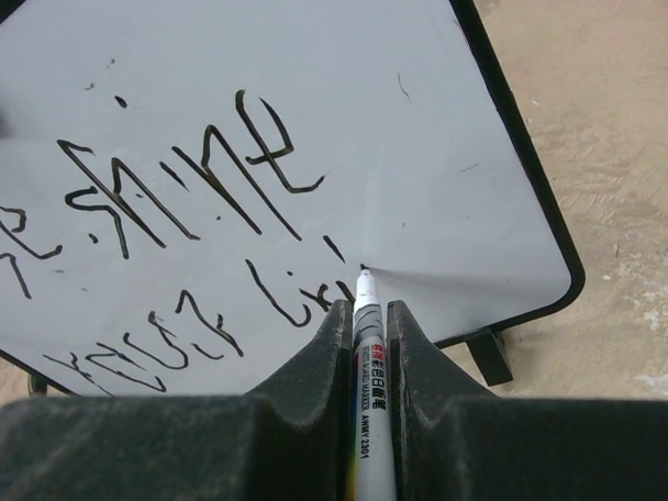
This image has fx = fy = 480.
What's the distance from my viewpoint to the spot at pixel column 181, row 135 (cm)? about 17.2cm
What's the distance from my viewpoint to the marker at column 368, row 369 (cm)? about 11.5cm
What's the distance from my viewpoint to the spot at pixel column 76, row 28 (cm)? about 15.2cm
